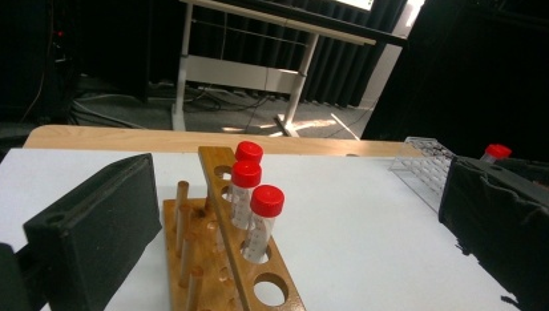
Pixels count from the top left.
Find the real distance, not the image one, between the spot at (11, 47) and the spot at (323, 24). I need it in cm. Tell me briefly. Taking depth into account, the spot at (11, 47) and the spot at (323, 24) are 118cm apart.
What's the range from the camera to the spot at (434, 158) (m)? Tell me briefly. The range from the camera to the spot at (434, 158) is 0.51m.
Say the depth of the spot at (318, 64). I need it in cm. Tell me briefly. The spot at (318, 64) appears at a camera distance of 241cm.
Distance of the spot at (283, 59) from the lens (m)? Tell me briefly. The range from the camera to the spot at (283, 59) is 2.26m.
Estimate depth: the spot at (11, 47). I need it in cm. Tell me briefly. From the lens, the spot at (11, 47) is about 103cm away.
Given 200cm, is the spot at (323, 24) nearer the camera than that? yep
